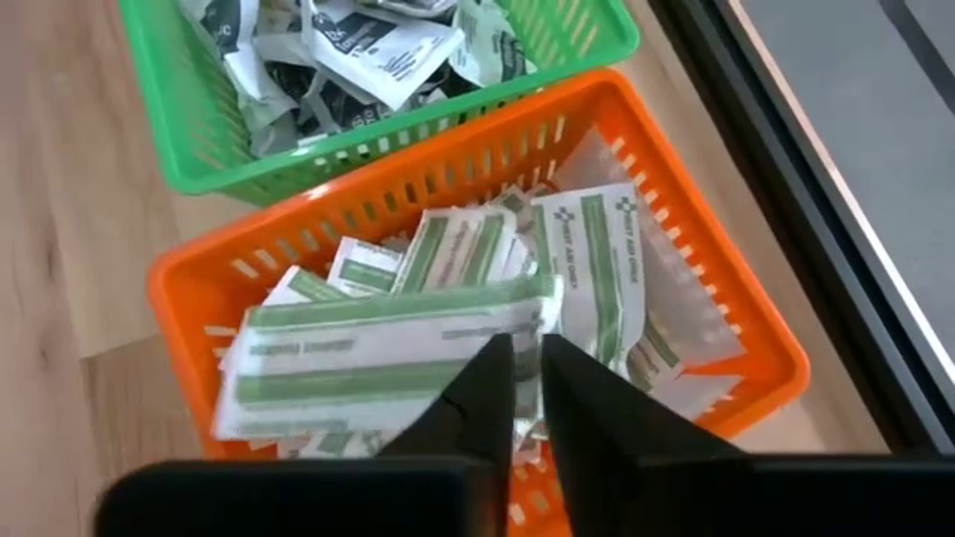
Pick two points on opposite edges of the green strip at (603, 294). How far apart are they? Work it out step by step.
Actual span ~ 5.5 cm
Edges: (594, 195), (610, 360)
Apparent span = sqrt((610 - 594)**2 + (360 - 195)**2) = 166 px
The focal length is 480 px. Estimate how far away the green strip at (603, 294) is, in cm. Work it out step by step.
Depth = focal length * actual span / apparent span = 480 * 5.5 / 166 = 15.9 cm
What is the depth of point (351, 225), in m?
0.152
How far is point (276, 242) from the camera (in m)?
0.142
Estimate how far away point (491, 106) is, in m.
0.154
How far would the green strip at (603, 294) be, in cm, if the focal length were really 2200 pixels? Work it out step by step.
Depth = focal length * actual span / apparent span = 2200 * 5.5 / 166 = 72.9 cm
